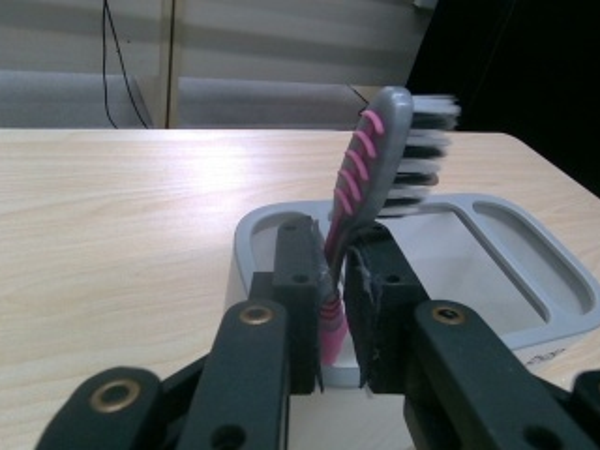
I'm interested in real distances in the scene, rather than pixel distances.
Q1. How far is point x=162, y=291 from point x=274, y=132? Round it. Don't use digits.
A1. twenty-four centimetres

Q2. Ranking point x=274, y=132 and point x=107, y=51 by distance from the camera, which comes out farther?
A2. point x=107, y=51

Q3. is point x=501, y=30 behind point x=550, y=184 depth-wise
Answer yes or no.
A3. yes

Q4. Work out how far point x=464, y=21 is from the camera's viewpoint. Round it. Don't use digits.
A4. one hundred thirty-eight centimetres

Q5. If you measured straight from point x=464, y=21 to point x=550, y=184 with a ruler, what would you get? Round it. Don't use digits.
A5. one hundred eleven centimetres

